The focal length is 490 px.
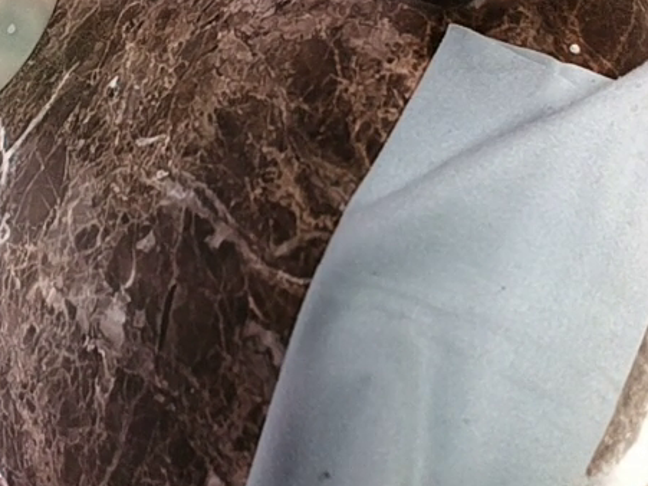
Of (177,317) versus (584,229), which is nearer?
(584,229)

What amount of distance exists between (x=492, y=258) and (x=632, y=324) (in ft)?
0.110

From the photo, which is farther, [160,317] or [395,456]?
[160,317]

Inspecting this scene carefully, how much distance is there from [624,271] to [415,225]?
0.046m

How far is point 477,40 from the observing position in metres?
0.110

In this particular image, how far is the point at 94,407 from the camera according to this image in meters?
0.126

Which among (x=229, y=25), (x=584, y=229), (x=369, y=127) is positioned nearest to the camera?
(x=584, y=229)

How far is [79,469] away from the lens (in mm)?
124

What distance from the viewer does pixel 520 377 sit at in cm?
9.1

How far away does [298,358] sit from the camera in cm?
10.6

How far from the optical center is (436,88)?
4.37 inches

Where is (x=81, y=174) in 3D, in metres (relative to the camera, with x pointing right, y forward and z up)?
(-0.078, 0.145, 0.023)

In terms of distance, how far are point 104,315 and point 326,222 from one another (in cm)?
7.0

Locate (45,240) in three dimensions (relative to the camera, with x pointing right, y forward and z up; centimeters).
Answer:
(-9.2, 14.5, 0.2)

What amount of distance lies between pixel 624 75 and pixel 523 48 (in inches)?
0.99

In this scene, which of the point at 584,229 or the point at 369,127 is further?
the point at 369,127

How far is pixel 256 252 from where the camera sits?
0.118 m

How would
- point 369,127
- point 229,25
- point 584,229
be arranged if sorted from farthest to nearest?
point 229,25 > point 369,127 > point 584,229

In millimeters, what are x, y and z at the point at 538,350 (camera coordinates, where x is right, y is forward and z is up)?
(43, 91, -21)

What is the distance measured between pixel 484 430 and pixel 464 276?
0.032 meters

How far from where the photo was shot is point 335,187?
0.114 metres

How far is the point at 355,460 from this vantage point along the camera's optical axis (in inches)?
3.84

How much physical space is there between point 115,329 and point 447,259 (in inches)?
3.56
